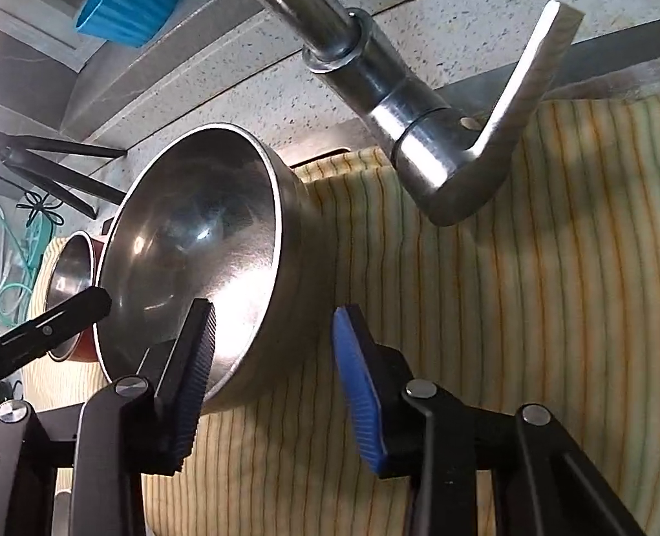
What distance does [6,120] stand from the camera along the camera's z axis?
0.37 meters

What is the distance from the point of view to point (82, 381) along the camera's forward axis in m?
0.33

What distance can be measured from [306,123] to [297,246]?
0.17m

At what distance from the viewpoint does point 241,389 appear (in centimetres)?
15.1

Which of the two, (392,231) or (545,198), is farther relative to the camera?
(392,231)

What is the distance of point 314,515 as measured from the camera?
17.9 centimetres

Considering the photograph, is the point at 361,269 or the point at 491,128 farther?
the point at 361,269

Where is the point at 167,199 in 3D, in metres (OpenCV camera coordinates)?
(-0.095, -0.039, 0.218)

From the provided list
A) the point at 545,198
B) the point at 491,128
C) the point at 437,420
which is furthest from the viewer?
the point at 545,198

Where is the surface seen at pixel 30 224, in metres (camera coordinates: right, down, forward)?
(-0.544, -0.064, 0.582)

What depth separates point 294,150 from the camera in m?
0.28

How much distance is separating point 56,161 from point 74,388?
366 millimetres

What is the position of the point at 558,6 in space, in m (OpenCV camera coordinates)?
(0.070, -0.070, 0.083)

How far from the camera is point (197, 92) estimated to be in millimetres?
356

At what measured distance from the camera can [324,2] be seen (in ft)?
0.40

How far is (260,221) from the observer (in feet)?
0.66

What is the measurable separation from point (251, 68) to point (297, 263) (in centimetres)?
25.9

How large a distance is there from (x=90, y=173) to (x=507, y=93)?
1.908 feet

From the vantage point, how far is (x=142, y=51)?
1.035 ft

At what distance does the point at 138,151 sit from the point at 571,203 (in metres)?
0.46

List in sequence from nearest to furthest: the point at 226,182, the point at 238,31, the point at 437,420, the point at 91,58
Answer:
the point at 437,420 → the point at 226,182 → the point at 238,31 → the point at 91,58

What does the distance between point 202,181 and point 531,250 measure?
0.562 ft

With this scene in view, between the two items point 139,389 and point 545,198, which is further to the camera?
point 545,198
